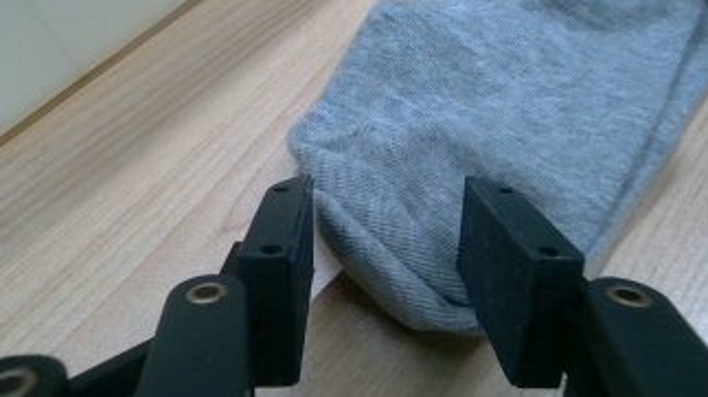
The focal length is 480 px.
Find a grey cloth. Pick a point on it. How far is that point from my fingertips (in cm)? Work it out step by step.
Where the fingertips would meet: at (385, 216), depth ≈ 11.2 cm
Grey cloth: at (524, 77), depth ≈ 12.3 cm
Forward = object depth − fingertip depth = 12.3 − 11.2 = 1.1 cm
Right of the fingertips ≈ 3.7 cm
Down from the fingertips ≈ -3.5 cm
Distance = √(forward² + right² + down²) = √(1.1² + 3.7² + (-3.5)²) = 5.2 cm
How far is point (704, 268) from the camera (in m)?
0.106
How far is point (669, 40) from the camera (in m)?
0.128
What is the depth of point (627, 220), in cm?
10.7
